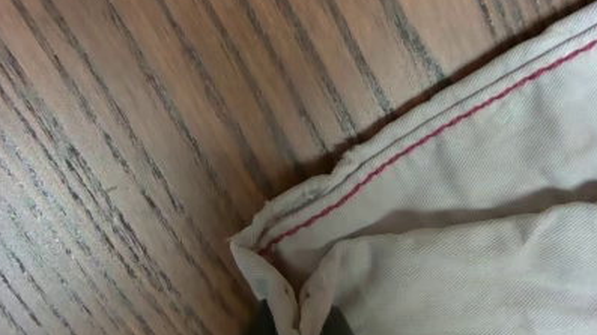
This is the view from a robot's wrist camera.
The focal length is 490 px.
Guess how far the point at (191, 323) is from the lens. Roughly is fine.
106 millimeters

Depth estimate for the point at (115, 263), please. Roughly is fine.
101 millimeters

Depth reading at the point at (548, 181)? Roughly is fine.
103 millimeters

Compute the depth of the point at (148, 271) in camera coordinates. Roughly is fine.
102 millimeters

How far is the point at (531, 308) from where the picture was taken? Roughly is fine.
108 millimeters

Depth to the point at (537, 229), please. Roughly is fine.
104 millimeters

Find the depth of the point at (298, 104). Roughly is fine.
96 millimeters

